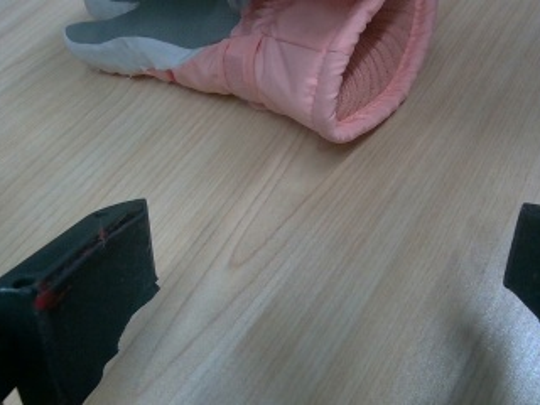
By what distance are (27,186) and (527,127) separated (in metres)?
0.221

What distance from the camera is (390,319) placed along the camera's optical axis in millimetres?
110

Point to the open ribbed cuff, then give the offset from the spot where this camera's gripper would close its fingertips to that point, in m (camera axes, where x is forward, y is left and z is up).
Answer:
(368, 68), offset (0.039, -0.024, 0.064)

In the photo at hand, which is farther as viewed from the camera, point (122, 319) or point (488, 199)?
point (488, 199)

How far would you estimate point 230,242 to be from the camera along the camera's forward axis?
0.456 ft

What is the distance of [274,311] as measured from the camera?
12.1cm

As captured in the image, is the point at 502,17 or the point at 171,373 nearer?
the point at 171,373

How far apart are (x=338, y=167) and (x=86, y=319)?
4.06 inches

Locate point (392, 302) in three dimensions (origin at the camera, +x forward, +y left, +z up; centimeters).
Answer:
(11.3, -3.9, -3.2)

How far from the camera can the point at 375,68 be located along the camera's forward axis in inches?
5.96

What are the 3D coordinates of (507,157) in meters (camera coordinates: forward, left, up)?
(0.128, -0.087, 0.016)

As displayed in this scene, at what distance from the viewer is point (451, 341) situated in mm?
103

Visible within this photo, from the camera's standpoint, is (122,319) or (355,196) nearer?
(122,319)

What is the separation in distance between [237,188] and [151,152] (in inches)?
2.02

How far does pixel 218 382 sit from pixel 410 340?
0.060 m

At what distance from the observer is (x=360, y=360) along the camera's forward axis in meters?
0.107

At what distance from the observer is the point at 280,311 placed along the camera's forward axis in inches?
4.75

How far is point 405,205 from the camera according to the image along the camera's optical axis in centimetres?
12.9
